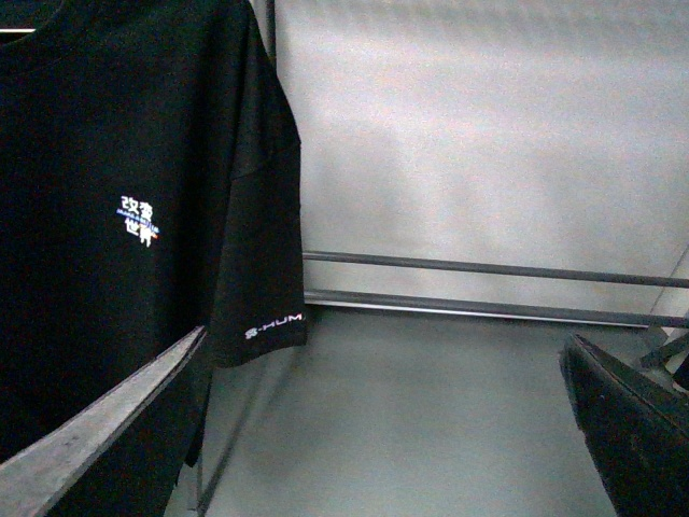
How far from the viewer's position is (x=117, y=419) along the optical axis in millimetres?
68

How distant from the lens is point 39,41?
0.951 feet

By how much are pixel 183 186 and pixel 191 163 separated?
0.021m

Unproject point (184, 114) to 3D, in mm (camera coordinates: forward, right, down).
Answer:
(326, -122, -114)

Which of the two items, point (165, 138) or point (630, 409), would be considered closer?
point (630, 409)

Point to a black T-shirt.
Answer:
[98,162]

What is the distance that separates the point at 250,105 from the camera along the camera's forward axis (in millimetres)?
331

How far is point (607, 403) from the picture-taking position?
8.4 cm

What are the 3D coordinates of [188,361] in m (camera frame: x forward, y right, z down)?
(0.084, -0.030, 0.019)

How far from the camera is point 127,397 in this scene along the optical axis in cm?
7.3

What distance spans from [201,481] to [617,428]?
1148mm

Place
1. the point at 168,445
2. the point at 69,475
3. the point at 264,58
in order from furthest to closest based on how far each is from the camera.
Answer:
the point at 264,58 → the point at 168,445 → the point at 69,475

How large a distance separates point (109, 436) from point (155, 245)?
352 mm

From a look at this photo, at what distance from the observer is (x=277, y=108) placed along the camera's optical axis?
1.135 feet

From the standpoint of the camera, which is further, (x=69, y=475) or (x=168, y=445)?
(x=168, y=445)

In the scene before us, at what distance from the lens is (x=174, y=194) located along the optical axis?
36.0 centimetres

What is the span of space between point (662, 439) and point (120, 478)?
0.089 meters

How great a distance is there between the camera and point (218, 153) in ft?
1.145
